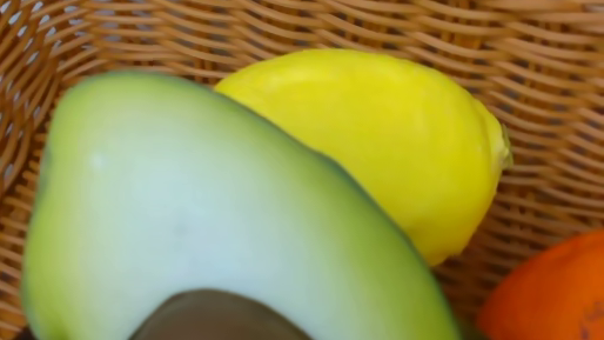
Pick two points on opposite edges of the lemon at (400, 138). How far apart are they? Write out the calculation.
Physical span ≈ 5.8 cm
Edges: (295, 52), (486, 210)
Span in pixels = √((486 - 295)² + (210 - 52)²) = 248 px
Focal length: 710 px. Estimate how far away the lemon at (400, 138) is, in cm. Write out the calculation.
Depth = focal length × physical span / span in pixels = 710 × 5.8 / 248 = 16.6 cm
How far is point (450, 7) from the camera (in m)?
0.185
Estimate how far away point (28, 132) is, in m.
0.223
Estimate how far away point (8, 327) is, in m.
0.206
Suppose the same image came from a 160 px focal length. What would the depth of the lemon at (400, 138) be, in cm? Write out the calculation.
Depth = focal length × physical span / span in pixels = 160 × 5.8 / 248 = 3.7 cm
